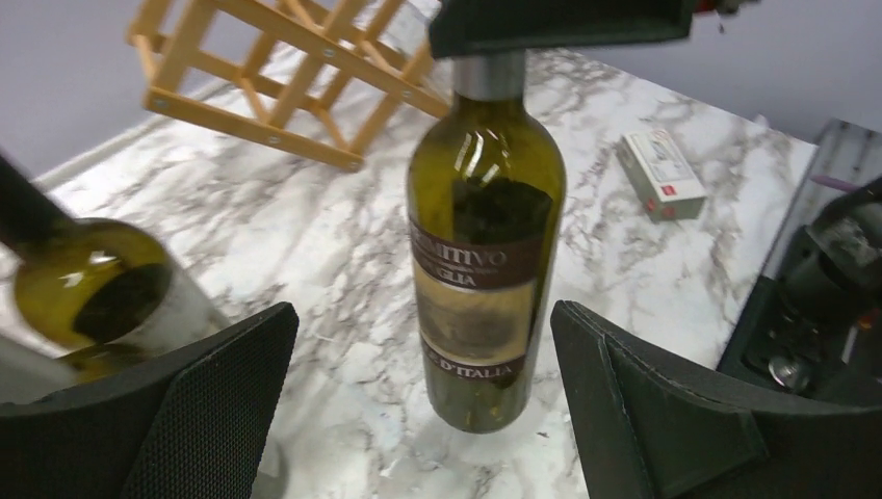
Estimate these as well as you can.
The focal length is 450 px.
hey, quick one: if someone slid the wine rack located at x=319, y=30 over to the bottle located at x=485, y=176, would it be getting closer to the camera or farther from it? closer
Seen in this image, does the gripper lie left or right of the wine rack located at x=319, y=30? right
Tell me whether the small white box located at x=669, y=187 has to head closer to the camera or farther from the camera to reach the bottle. closer
